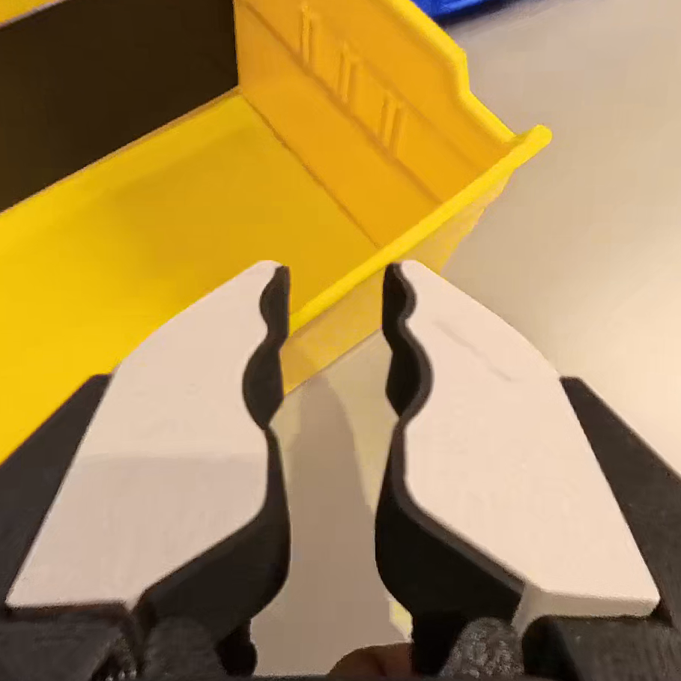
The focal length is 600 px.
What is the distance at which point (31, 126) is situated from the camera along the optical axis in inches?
8.91

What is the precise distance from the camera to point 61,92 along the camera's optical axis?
22.1 cm

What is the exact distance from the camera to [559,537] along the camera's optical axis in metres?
0.071

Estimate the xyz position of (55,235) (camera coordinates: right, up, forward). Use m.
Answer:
(-0.117, 0.044, 0.248)

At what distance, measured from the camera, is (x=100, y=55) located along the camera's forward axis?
0.719ft

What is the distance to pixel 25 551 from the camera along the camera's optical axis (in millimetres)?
70

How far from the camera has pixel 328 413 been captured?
0.232 metres

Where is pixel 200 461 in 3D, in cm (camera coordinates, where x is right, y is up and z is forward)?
(-1.8, -1.6, 8.1)

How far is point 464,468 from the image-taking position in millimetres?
79

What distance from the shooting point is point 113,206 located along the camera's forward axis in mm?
253

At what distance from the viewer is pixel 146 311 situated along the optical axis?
9.35 inches

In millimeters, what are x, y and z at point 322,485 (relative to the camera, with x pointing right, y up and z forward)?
(-6, -52, 223)
